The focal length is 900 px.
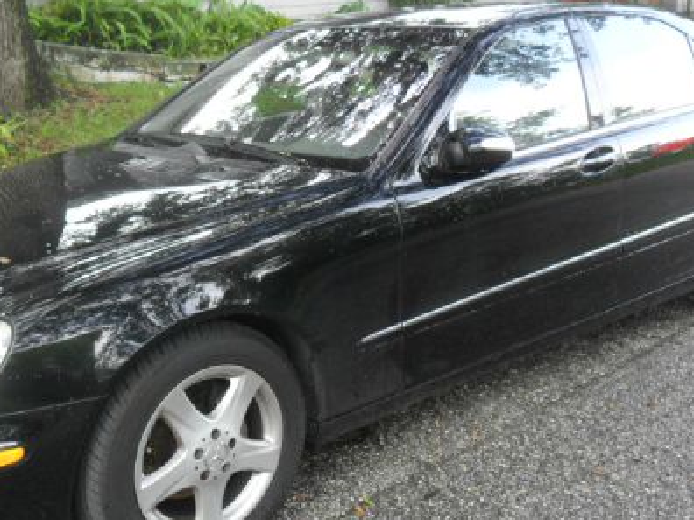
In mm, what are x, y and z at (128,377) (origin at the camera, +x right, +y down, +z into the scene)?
(-579, 311, 2374)

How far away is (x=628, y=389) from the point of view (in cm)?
380

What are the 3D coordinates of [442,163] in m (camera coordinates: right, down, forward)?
(0.32, -0.32, 3.05)

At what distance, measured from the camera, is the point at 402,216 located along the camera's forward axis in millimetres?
2962

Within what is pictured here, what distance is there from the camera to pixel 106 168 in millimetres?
3341

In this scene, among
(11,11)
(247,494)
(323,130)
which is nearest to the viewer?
(247,494)

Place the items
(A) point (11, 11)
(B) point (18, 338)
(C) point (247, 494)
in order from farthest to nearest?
(A) point (11, 11) → (C) point (247, 494) → (B) point (18, 338)

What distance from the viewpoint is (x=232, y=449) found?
263cm

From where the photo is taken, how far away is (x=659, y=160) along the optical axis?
3.88 metres

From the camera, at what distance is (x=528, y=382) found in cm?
388

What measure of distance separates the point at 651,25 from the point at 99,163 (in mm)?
2534

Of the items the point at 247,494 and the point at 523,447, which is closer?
the point at 247,494

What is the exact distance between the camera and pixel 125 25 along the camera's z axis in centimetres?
989

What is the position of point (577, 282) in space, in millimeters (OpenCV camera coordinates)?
(909, 89, 3638)

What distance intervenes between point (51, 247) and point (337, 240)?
859 millimetres

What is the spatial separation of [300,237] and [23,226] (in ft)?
2.86

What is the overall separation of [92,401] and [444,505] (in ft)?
4.08

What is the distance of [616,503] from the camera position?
117 inches

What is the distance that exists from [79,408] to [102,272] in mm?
373

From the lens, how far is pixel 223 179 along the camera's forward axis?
3.03m

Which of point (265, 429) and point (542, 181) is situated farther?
point (542, 181)

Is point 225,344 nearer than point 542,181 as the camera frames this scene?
Yes

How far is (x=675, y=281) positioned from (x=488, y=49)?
1546 mm
